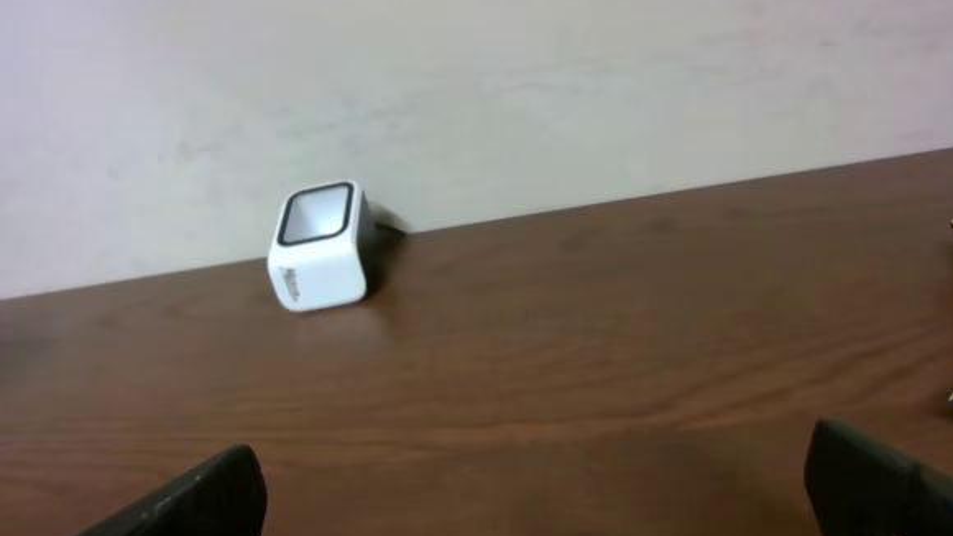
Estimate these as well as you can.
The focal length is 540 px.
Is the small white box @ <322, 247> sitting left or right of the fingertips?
left
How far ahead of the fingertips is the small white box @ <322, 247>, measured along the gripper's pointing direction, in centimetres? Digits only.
37.5
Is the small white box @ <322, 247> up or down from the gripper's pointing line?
down
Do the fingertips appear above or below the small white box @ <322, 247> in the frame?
below
